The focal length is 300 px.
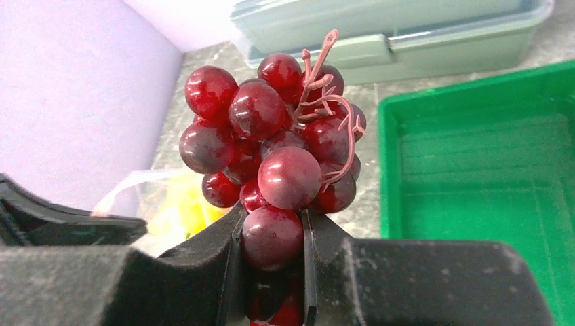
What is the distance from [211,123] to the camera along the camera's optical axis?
113 mm

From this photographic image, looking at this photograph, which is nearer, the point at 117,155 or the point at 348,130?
the point at 348,130

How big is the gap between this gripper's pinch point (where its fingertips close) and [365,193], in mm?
336

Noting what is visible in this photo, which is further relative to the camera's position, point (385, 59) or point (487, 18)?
point (385, 59)

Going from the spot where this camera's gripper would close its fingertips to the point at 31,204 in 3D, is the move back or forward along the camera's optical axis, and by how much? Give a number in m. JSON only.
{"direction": "forward", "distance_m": 0.069}

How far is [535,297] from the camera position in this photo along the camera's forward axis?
1.20 inches

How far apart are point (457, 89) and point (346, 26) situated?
6.75 inches

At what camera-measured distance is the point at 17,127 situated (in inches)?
22.09

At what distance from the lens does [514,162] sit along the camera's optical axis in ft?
1.233

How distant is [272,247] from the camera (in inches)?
3.68

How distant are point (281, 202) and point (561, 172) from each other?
1.350 feet

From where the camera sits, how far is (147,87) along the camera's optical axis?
0.792 m

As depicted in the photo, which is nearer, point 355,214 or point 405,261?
point 405,261

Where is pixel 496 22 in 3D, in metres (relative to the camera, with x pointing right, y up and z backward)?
(0.236, 0.161, -0.337)

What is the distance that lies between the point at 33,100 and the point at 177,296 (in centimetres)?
74.4

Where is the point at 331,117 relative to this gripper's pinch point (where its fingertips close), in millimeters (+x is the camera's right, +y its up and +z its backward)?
(22, 37, 25)

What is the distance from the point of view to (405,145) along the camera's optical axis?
0.452 meters

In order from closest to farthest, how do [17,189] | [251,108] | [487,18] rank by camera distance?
[251,108] < [17,189] < [487,18]

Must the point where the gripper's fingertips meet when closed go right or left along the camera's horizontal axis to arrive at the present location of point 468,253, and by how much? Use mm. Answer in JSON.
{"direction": "right", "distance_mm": 26}

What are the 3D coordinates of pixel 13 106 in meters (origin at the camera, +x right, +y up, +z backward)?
(-0.533, 0.104, -0.556)

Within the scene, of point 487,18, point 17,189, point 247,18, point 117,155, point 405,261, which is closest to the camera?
point 405,261

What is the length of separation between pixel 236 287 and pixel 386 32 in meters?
0.405

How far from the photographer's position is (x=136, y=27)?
76.7cm

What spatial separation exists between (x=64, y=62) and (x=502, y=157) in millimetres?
834

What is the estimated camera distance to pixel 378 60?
0.425m

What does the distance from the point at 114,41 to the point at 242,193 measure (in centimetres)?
79.0

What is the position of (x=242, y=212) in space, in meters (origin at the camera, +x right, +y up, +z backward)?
(-0.019, -0.019, -0.111)
